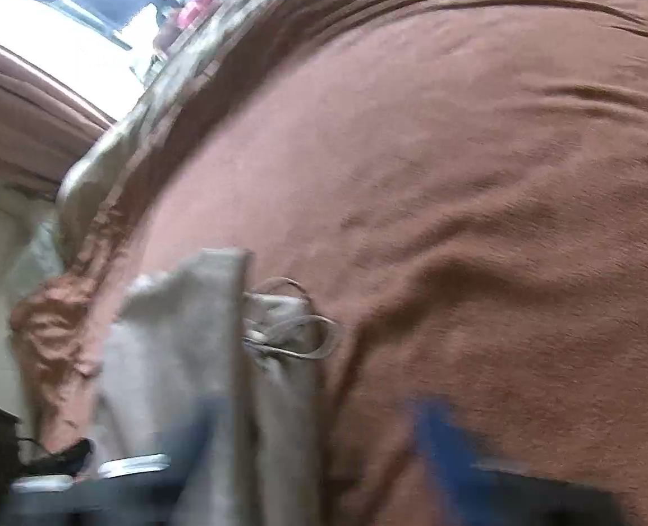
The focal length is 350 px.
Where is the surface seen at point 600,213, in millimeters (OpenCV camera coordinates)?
(130, -29, 127)

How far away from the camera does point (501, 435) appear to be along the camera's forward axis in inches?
4.38

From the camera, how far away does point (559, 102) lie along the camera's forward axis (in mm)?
167

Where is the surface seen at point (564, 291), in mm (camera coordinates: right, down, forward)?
(102, 9, 123)

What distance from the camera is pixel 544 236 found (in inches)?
5.56

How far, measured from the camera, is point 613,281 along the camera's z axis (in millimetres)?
110

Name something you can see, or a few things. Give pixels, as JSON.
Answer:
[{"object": "drawstring", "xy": [296, 327]}, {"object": "garment", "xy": [189, 355]}]

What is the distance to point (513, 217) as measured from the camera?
0.507 ft

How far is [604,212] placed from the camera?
12.6cm

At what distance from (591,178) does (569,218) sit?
30 mm

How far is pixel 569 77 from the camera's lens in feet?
0.56

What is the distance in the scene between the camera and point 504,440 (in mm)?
109
